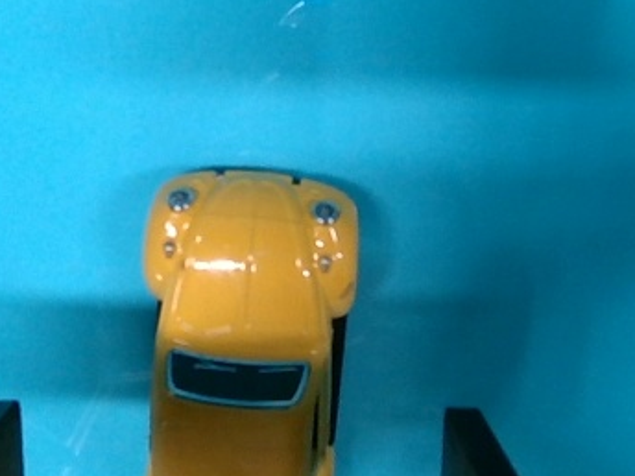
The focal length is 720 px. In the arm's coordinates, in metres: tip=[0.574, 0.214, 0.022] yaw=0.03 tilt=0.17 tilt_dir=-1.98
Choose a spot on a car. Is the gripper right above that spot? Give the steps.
Car: pixel (237, 336)
Where the gripper would land: (234, 447)
Error right in the picture ≈ 0.002 m
Error up in the picture ≈ 0.029 m
Picture right, in the arm's axes = (cos(yaw), sin(yaw)) = (cos(0.03), sin(0.03)) = (1.000, 0.030)
Picture up, in the arm's axes = (-sin(yaw), cos(yaw)) = (-0.030, 1.000)
Move = error right × picture right + error up × picture up = 0.002 × (1.000, 0.030) + 0.029 × (-0.030, 1.000) = (0.001, 0.029) m
Target = tip + move = (0.574, 0.214) + (0.001, 0.029) = (0.575, 0.243) m
Distance to move = √(0.001² + 0.029²) = 0.029 m
Lined up (within 0.02 m)? 0.029 ≥ 0.02, so no
